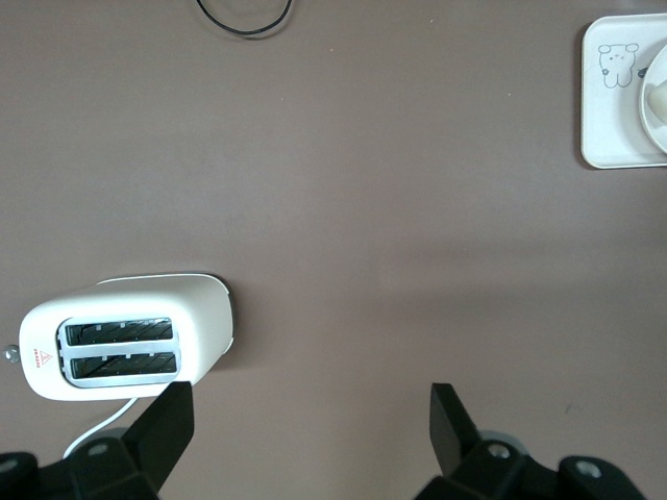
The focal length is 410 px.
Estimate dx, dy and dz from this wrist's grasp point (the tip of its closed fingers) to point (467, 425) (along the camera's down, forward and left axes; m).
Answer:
(-0.012, -0.046, -0.049)

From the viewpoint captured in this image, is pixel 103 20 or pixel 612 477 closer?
pixel 612 477

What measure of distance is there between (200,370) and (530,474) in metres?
0.460

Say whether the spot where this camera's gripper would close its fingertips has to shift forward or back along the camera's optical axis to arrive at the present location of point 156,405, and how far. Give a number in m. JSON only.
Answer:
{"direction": "back", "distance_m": 0.035}

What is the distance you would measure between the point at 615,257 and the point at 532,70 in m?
0.322

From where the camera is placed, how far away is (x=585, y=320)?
0.642 meters

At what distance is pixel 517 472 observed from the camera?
0.319 feet

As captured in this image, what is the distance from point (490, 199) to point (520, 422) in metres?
0.366

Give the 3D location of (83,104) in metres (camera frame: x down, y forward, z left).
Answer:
(-0.229, 0.612, 0.386)

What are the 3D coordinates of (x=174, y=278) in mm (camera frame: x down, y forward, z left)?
(36, 604, 243)

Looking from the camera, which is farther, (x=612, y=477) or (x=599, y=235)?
(x=599, y=235)

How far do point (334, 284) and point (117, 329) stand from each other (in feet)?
1.014

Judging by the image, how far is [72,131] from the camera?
0.614 meters

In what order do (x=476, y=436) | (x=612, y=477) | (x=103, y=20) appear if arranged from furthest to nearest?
1. (x=103, y=20)
2. (x=476, y=436)
3. (x=612, y=477)

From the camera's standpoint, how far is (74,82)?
1.998 ft

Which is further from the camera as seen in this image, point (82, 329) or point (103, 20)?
point (103, 20)

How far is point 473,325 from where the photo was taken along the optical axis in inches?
25.26

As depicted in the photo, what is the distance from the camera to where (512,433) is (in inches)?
25.80

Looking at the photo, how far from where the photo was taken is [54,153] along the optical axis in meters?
0.616

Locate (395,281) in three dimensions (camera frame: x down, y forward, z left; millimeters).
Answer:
(43, 636, -92)

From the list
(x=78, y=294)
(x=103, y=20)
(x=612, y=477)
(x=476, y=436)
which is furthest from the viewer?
(x=103, y=20)

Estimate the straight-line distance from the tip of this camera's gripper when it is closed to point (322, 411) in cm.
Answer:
52.3

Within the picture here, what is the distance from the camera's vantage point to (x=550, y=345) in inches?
25.39

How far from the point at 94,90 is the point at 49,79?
6.9 cm

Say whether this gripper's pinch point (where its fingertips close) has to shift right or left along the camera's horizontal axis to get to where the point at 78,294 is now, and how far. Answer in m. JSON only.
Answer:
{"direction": "left", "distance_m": 0.316}

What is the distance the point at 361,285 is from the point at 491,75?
380 millimetres

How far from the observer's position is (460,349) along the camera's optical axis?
644mm
